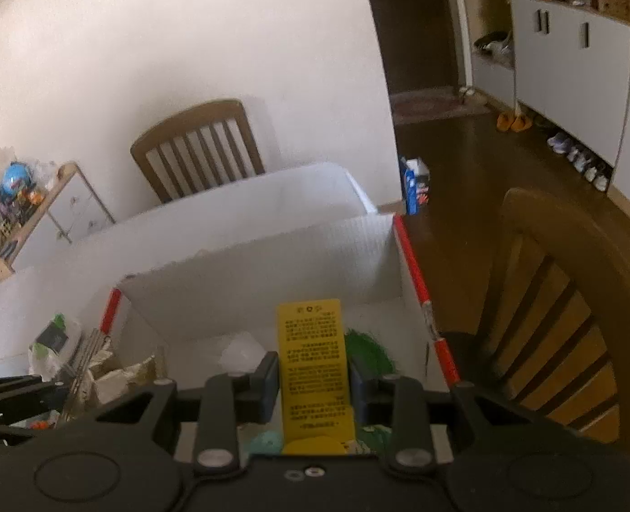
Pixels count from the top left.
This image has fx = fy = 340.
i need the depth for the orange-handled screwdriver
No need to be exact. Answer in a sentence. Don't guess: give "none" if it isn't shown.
none
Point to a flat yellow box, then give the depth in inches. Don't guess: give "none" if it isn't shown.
(x=313, y=367), 5 inches
